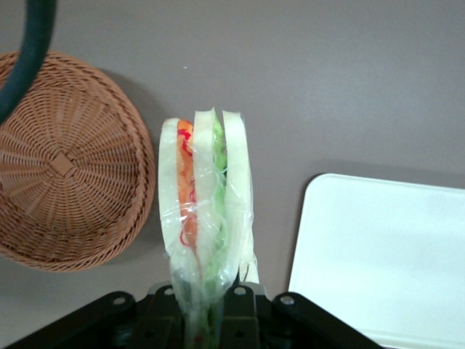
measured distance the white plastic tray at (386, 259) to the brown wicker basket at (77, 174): 18.7 in
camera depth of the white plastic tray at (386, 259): 16.8 in
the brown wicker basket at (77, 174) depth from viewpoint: 15.9 in
